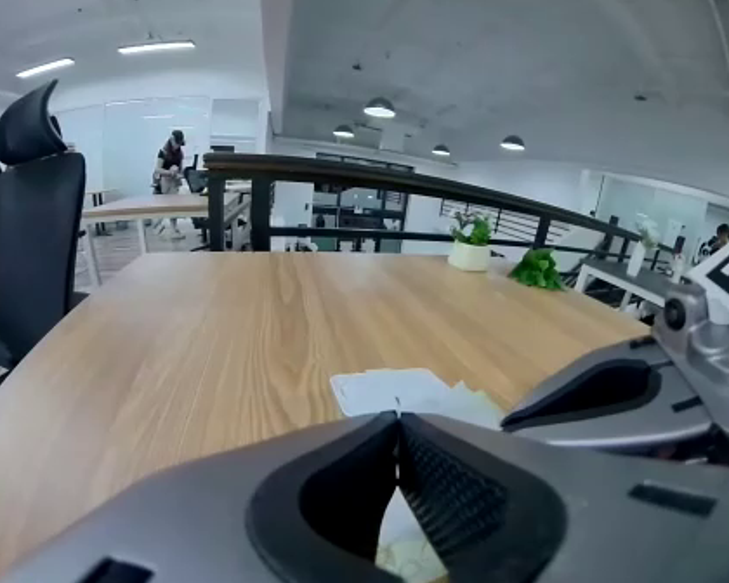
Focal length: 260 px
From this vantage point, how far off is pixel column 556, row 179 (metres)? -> 4.360 m, roughly.
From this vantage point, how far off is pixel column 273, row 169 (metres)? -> 0.765 m, roughly.
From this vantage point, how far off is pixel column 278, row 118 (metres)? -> 4.561 m, roughly.
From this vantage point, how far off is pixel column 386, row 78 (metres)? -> 4.228 m, roughly.
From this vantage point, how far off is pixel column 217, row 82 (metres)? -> 3.526 m, roughly.
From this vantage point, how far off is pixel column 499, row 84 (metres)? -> 3.658 m, roughly.
